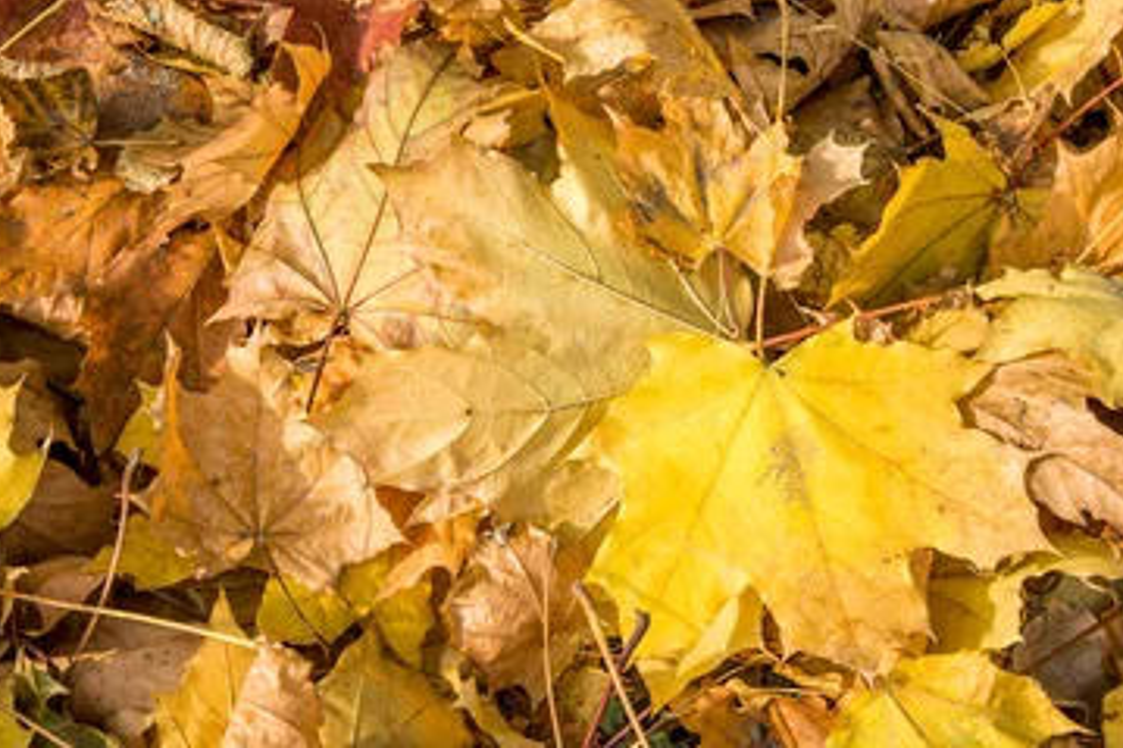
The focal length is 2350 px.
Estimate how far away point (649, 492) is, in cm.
75.6
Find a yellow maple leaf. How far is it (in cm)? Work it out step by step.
Pixel: (802, 489)
Endpoints: (624, 496), (1021, 483)
Size in pixels = √((1021 − 624)² + (496 − 483)²) = 397 px
Actual size ≈ 12.7 cm
Depth = focal length × actual size / size in pixels = 2350 × 12.7 / 397 = 75.2 cm
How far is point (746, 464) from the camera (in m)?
0.75
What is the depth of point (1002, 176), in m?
0.83
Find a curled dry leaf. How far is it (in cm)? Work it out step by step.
Pixel: (261, 480)
Endpoints: (167, 395), (355, 561)
Size in pixels = √((355 − 167)² + (561 − 395)²) = 251 px
Actual size ≈ 8.5 cm
Depth = focal length × actual size / size in pixels = 2350 × 8.5 / 251 = 79.6 cm
